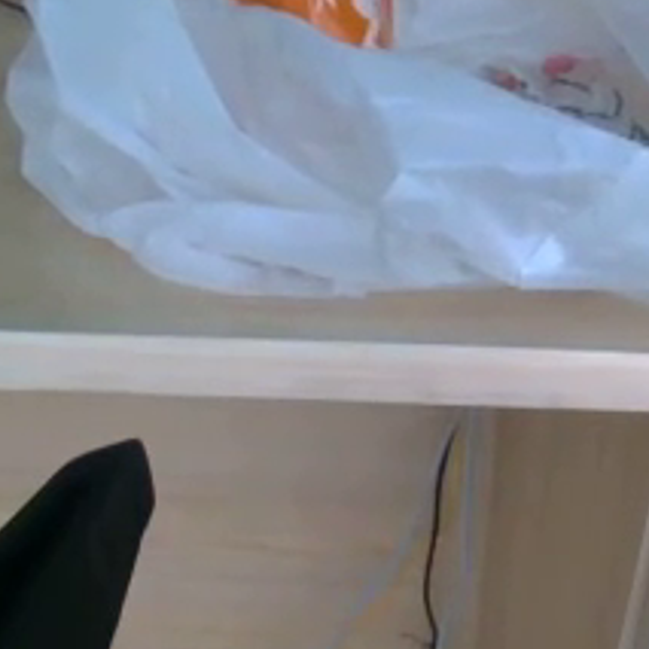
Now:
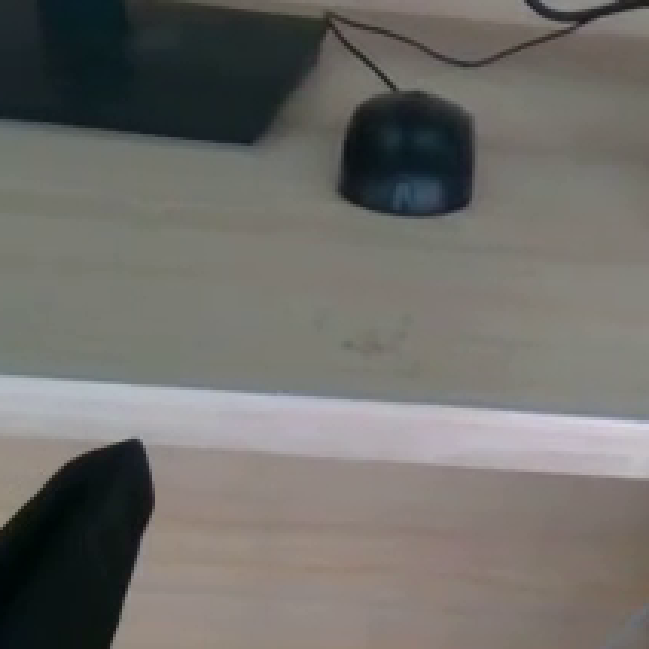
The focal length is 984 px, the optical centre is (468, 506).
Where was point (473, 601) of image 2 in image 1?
[235, 569]
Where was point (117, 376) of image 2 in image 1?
out of view
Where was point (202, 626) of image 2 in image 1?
out of view
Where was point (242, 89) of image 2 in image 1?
out of view
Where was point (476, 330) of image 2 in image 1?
out of view
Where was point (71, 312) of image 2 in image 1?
out of view
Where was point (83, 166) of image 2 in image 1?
out of view
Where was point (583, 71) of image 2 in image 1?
hidden
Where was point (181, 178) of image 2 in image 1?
out of view
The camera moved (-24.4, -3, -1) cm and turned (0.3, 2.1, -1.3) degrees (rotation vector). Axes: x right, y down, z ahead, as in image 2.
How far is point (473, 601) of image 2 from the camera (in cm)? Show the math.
Same point in image 1: (235, 569)
Lens distortion: small
With the camera's turn undone = (235, 569) rotated by (-0.3, -2.1, 1.3) degrees = (195, 569)
Parallax in x = 195 − 473 = -278 px
Pixels from centre = 195 − 468 = -273 px
Depth = (focal length × move right − pixels from centre × move ahead) ÷ parallax = (984 × (-24.4) − (-273) × (-1)) ÷ (-278) = (-24009.6 − 273) ÷ (-278) = -24282.6 ÷ (-278) = 87.3 cm
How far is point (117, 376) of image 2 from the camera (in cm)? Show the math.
Same point in image 1: out of view, so can't triangulate
Estimated depth ≈ 24.1 cm
